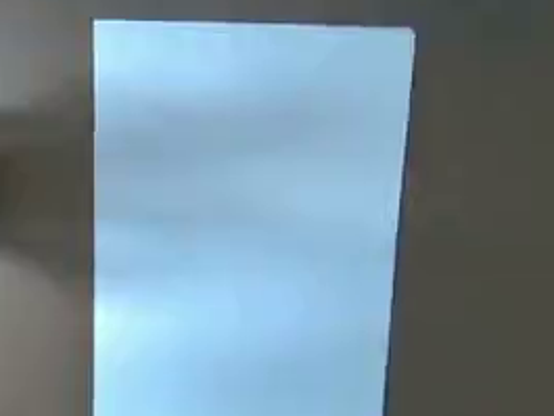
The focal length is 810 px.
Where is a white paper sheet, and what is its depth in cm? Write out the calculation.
Pixel: (249, 235)
Edge pixels: (95, 229), (396, 238)
Apparent size = sqrt((396 - 95)**2 + (238 - 229)**2) = 301 px
Physical size ~ 21.0 cm
Distance = focal length * physical size / apparent size = 810 * 21.0 / 301 = 56.5 cm
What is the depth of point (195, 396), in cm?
59.0
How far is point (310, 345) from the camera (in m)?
0.583
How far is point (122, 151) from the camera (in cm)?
55.0
